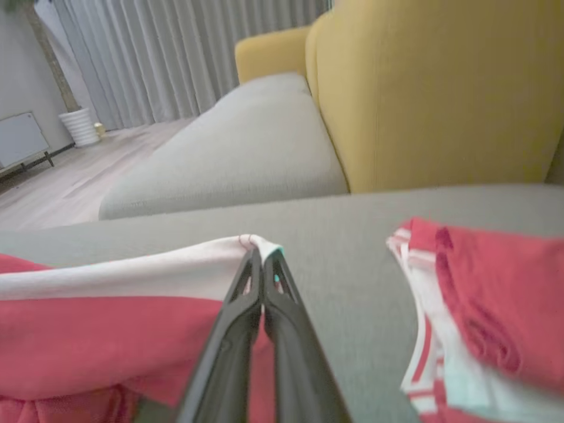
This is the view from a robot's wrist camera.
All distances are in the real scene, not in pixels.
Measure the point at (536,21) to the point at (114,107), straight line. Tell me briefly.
Estimated: 4.23 m.

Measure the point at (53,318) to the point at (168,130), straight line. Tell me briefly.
Estimated: 3.27 m.

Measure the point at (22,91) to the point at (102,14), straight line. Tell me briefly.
Estimated: 1.30 m.

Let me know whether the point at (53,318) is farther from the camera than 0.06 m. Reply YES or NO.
YES

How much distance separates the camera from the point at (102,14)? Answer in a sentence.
The point at (102,14) sits about 3.18 m away.

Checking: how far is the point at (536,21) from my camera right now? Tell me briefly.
Somewhere near 0.39 m.

